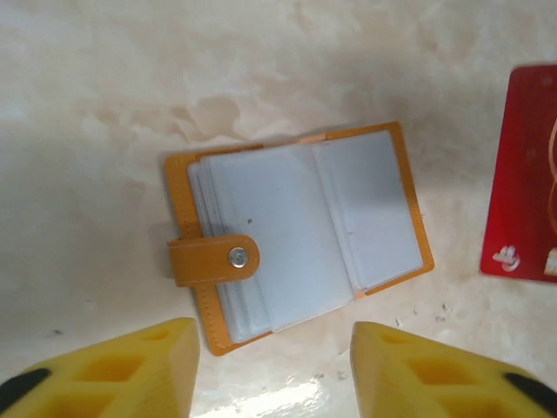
After a quarter turn counterclockwise, is the red card at (520, 231) above or below the shiny round metal snap?
A) below
B) above
Answer: B) above
From the camera's view, to catch the shiny round metal snap before it topples sideways into the red card at (520, 231), put the support on its left or right side?
A) left
B) right
Answer: B) right
